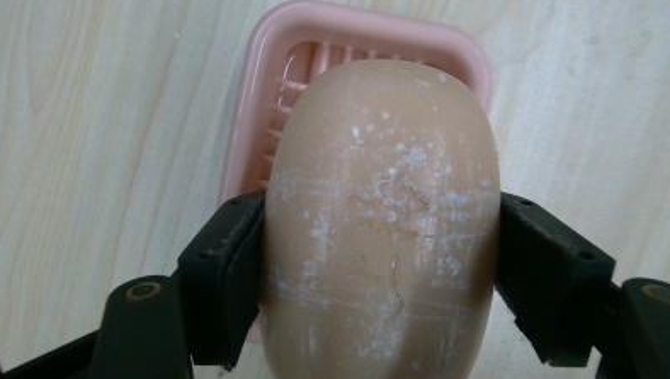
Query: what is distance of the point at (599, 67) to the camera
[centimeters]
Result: 15 centimeters
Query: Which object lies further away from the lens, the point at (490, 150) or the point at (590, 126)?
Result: The point at (590, 126)
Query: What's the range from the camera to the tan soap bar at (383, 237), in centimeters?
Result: 7 centimeters
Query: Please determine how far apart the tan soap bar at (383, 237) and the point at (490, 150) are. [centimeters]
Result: 3 centimeters
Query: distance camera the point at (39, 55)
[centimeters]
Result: 16 centimeters
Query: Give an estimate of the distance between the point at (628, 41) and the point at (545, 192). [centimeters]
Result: 7 centimeters
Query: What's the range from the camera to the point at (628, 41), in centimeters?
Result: 15 centimeters
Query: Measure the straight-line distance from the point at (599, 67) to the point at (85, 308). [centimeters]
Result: 25 centimeters
